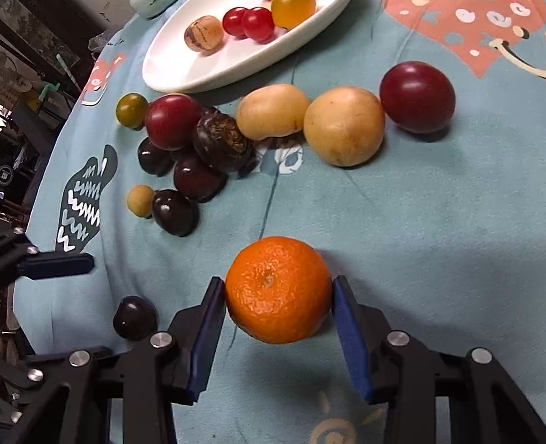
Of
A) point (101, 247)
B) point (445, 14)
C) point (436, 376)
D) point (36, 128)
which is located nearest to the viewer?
point (436, 376)

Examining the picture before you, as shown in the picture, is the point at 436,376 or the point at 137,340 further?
the point at 137,340

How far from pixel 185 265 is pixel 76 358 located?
0.400 ft

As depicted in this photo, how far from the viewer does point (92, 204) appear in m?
0.283

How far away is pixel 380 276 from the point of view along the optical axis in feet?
0.424

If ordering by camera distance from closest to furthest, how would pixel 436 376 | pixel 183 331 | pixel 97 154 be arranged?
pixel 436 376, pixel 183 331, pixel 97 154

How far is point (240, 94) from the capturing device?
21.5cm

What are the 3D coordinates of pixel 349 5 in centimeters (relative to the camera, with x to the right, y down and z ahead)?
(6.7, -19.1, 19.8)

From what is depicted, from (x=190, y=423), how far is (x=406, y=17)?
1.045ft

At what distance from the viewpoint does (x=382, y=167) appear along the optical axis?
14.5 centimetres

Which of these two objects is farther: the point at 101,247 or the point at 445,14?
the point at 101,247

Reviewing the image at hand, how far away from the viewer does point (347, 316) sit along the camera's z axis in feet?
0.309

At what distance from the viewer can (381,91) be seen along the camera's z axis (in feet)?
0.431

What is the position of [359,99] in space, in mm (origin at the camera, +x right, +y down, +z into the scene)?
(43, -61, 132)

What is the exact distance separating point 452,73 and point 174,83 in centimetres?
24.9

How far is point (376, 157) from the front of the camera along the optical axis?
14.8cm

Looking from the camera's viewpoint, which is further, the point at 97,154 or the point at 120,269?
the point at 97,154

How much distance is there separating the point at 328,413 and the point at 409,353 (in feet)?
0.230

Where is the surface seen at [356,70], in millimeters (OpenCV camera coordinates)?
(56, -102, 172)

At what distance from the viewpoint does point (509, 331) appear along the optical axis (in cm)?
9.0

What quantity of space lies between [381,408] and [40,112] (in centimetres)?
334.4

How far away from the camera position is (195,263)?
0.596 feet

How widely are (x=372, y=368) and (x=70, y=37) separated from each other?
6.092ft
